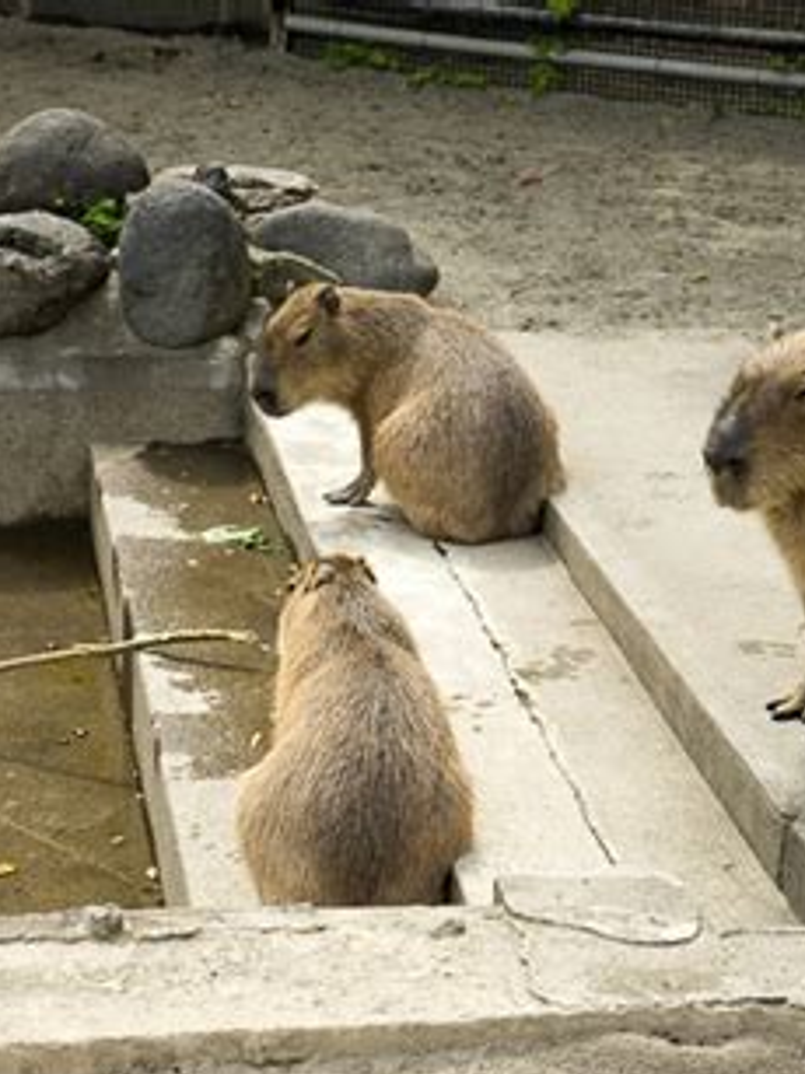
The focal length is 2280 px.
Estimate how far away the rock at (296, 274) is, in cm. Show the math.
Edges: (251, 267), (340, 282)
Physical size ≈ 28.1 cm
Size in pixels = √((340 - 251)² + (282 - 267)²) = 90 px
Distance = focal length · physical size / size in pixels = 2280 · 28.1 / 90 = 711.9 cm
